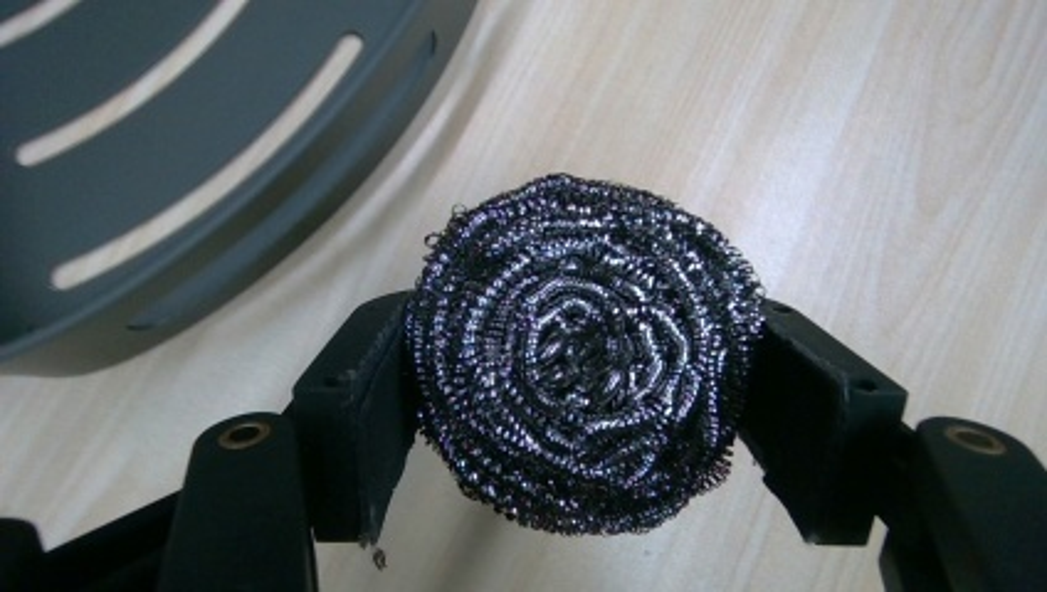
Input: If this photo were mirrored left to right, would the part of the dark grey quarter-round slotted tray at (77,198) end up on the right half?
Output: Yes.
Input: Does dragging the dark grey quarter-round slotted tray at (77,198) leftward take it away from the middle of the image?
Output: Yes.
